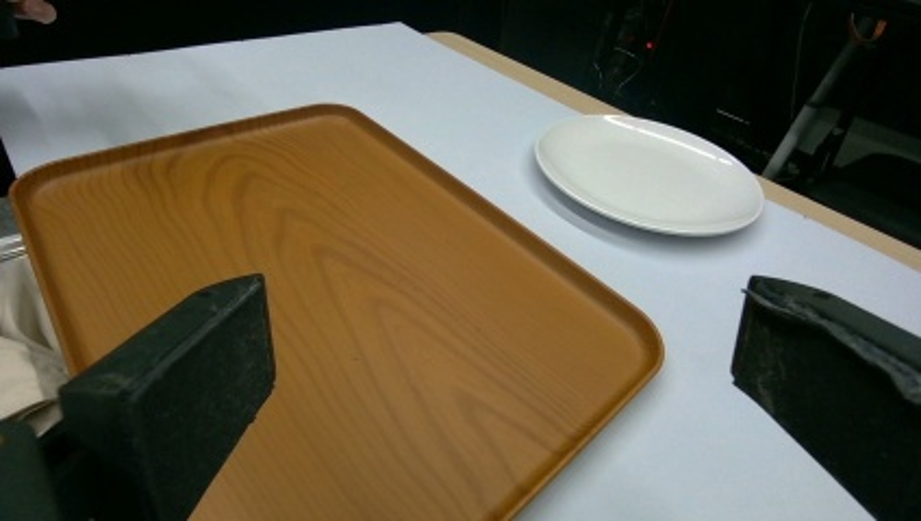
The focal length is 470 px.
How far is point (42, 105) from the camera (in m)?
0.424
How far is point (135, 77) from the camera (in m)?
0.485
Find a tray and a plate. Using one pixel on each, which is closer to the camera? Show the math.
Tray: at (465, 354), depth ~ 26.3 cm
Plate: at (635, 168), depth ~ 44.1 cm
Depths: 26.3 < 44.1
Closer: tray
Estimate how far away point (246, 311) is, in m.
0.078
